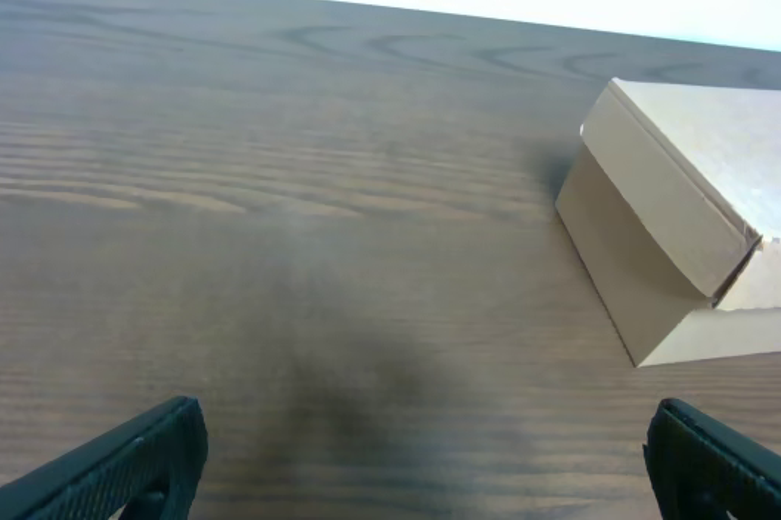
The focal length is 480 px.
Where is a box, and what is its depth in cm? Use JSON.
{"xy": [725, 197], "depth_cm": 20.2}
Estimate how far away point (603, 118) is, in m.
0.274
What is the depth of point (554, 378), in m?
0.254
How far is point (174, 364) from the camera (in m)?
0.230
